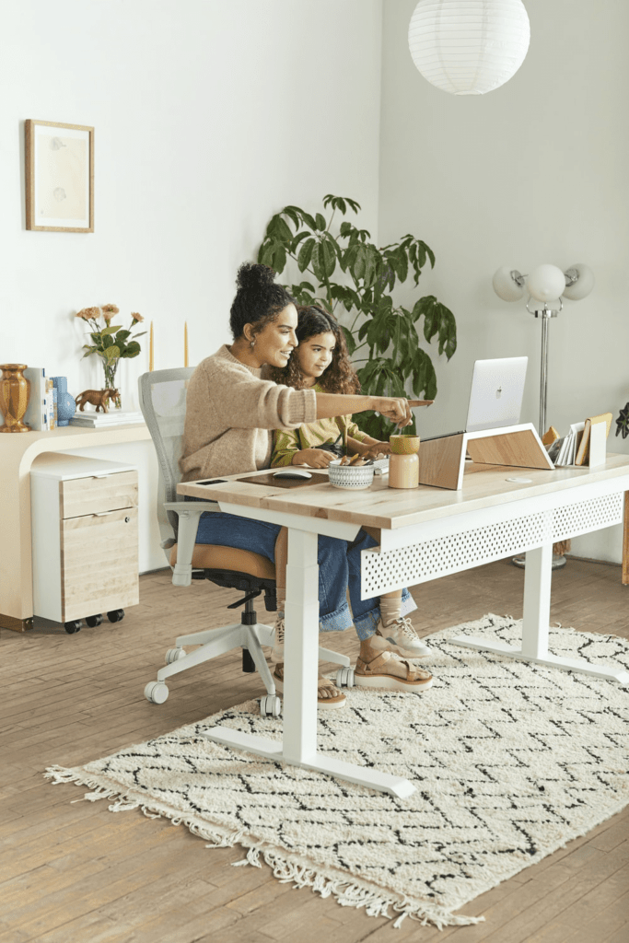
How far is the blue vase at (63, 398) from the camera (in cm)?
410.2
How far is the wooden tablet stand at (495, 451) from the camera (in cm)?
294.2
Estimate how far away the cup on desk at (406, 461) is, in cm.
266.2
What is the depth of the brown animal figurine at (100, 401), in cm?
421.5
